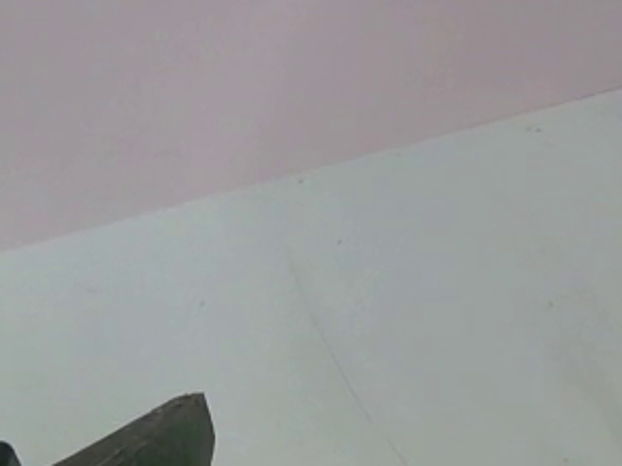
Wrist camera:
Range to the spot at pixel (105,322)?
Roughly 63.4 centimeters
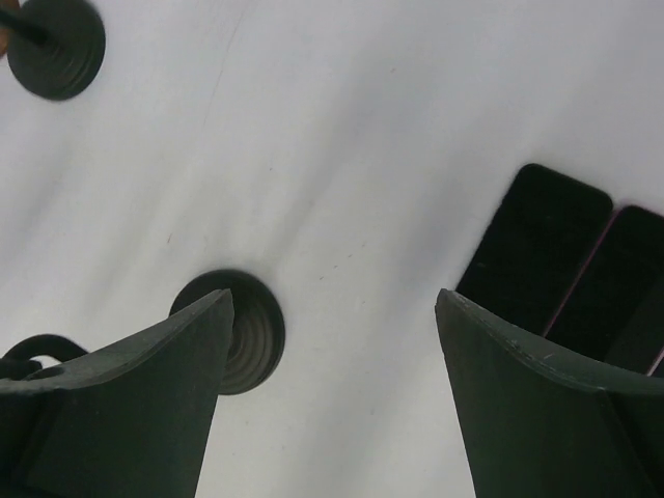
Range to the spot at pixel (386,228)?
Roughly 33.7 centimeters
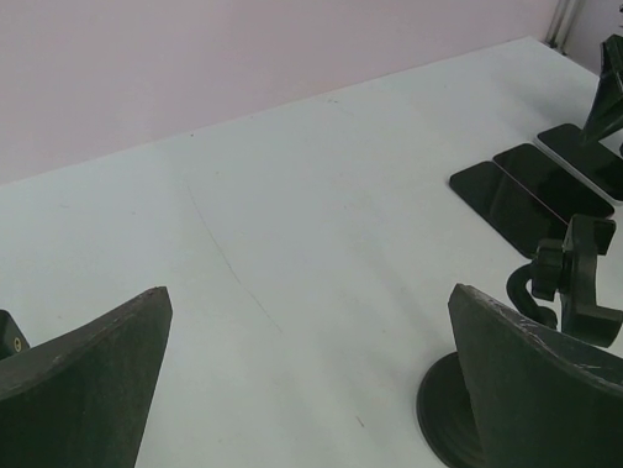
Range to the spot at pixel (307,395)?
Roughly 42.6 centimeters
